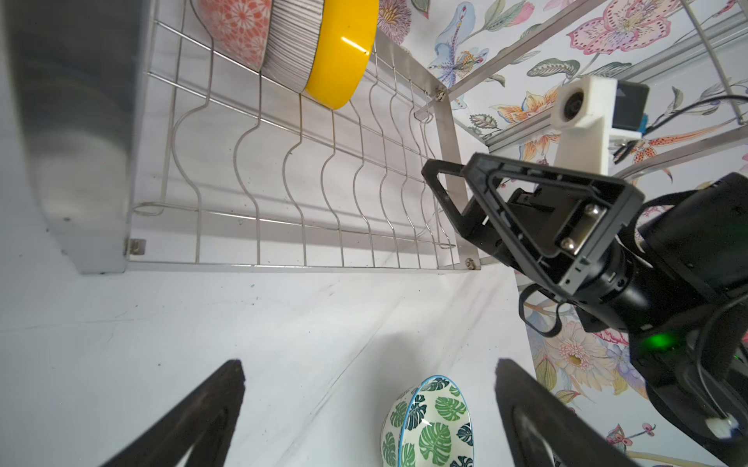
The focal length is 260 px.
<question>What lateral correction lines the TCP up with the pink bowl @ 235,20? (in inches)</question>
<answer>Left 3.5 inches.</answer>
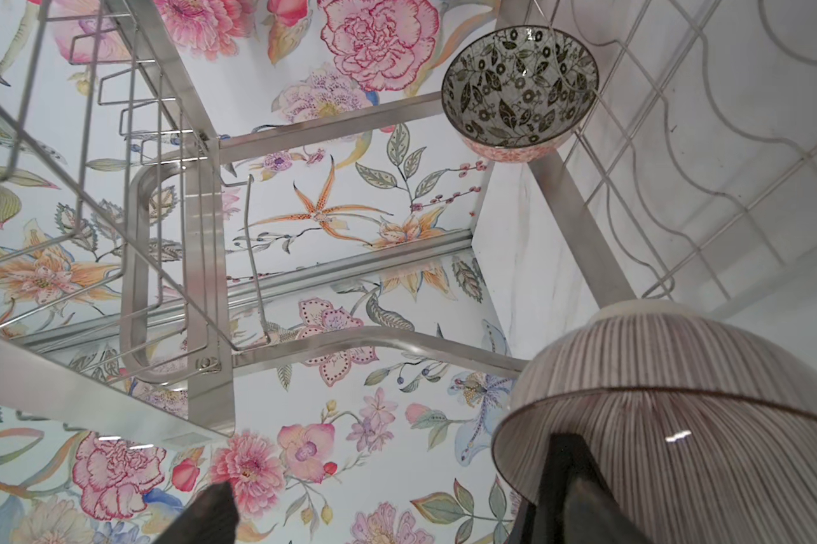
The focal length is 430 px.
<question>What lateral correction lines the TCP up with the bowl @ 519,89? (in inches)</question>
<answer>Right 4.1 inches.</answer>
